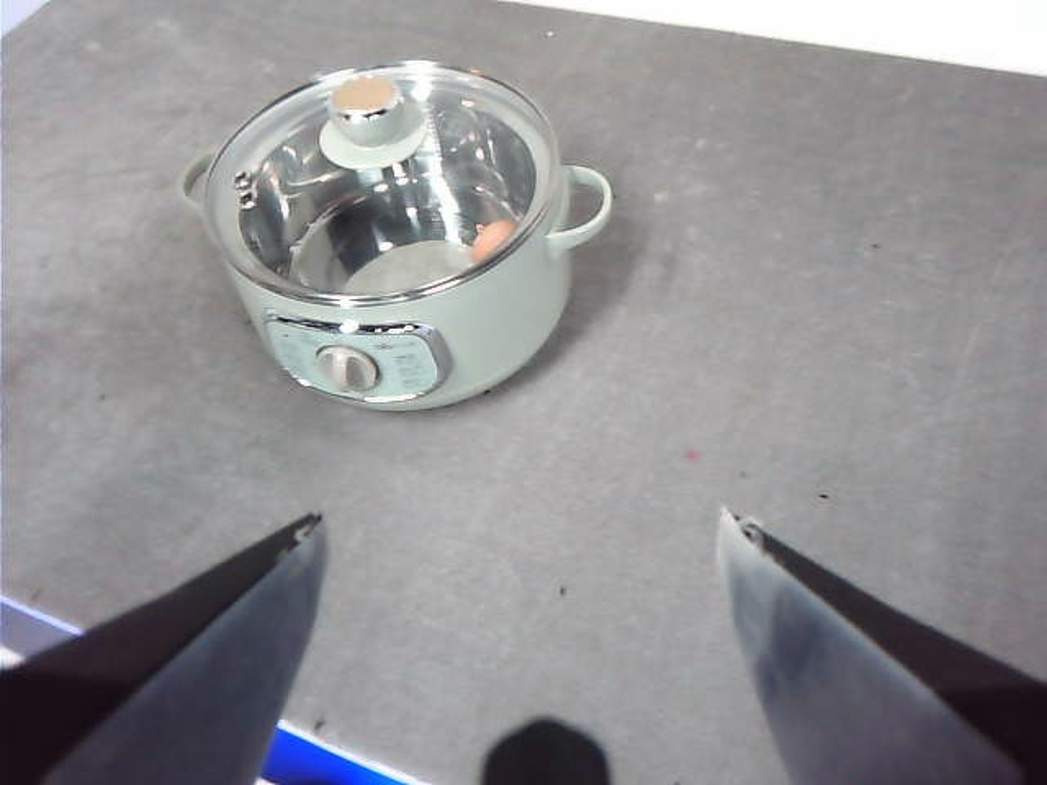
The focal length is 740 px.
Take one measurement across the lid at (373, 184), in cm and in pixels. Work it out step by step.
True span ≈ 23.9 cm
Endpoints: (205, 209), (556, 159)
Apparent span = √((556 - 205)² + (209 - 159)²) = 355 px
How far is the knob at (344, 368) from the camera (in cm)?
49.8
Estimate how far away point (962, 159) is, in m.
0.660
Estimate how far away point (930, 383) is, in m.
0.534
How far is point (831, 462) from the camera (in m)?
0.504
